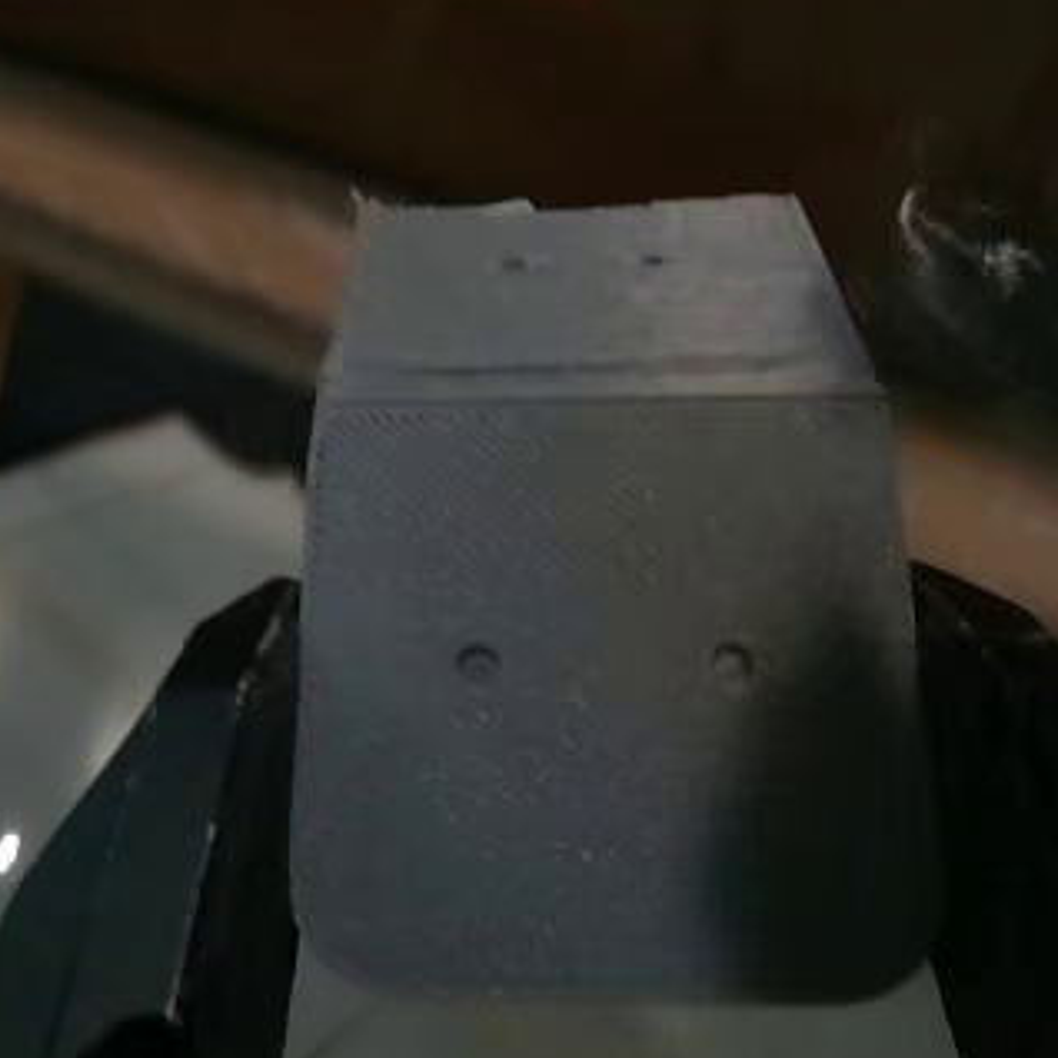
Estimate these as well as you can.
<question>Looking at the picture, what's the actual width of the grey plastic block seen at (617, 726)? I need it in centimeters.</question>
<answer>Around 4.1 centimeters across.</answer>
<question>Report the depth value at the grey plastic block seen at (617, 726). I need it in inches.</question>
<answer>3.6 inches or so.</answer>
